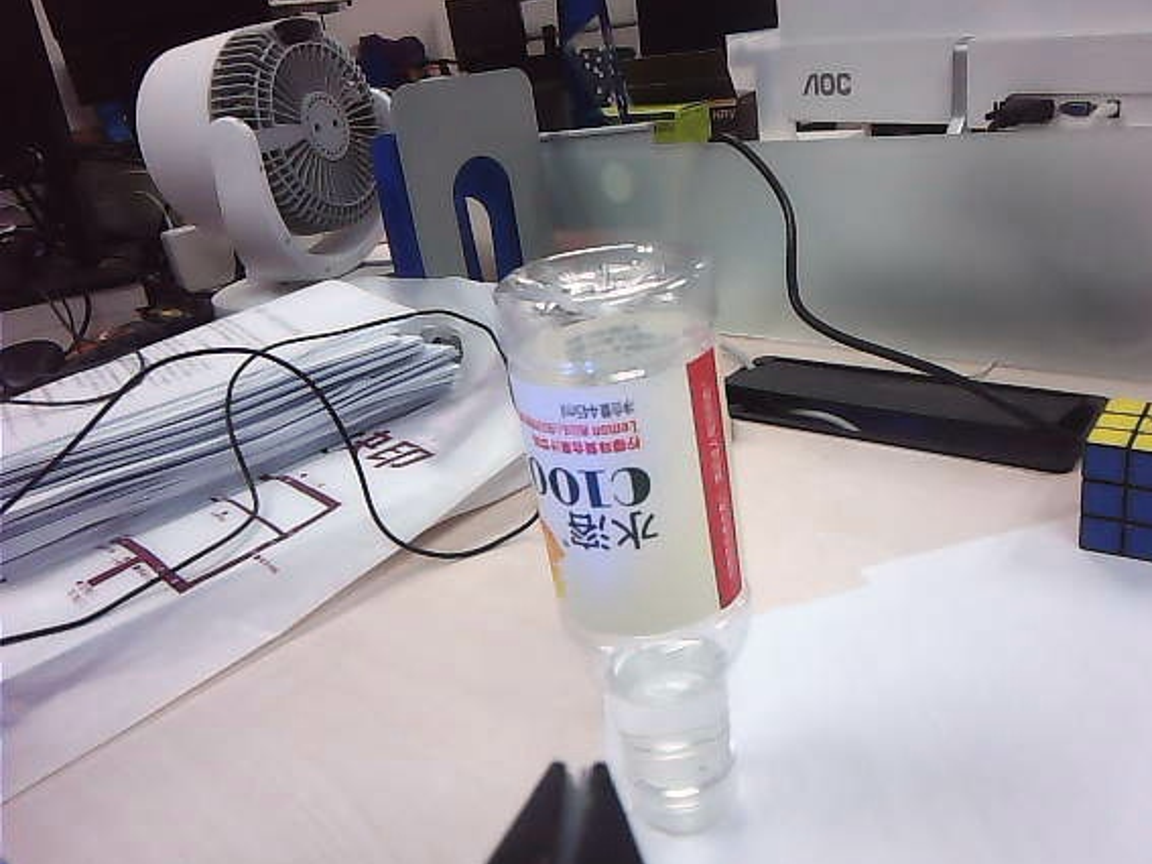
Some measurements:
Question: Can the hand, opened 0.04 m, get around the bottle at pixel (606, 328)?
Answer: Nope

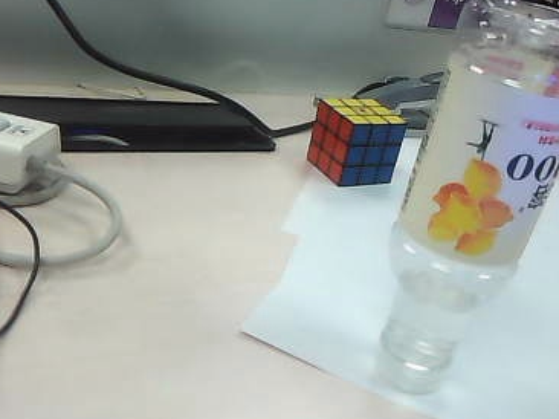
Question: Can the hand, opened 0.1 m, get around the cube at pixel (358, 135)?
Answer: Yep

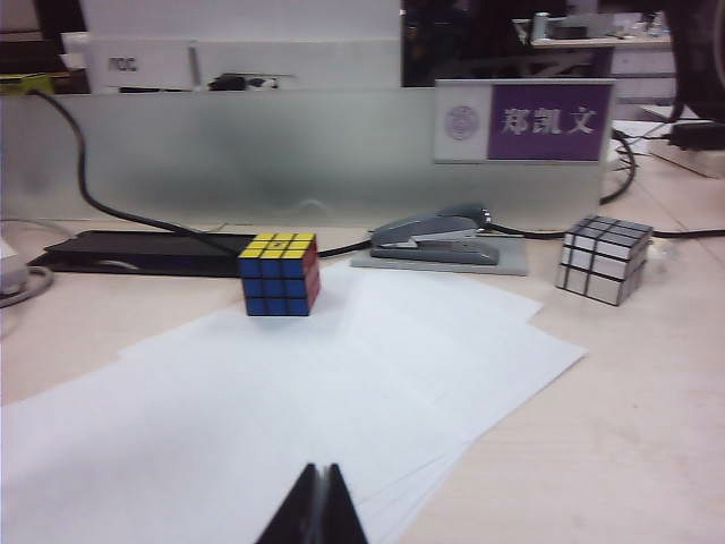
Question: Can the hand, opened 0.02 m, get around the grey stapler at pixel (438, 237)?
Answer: Nope

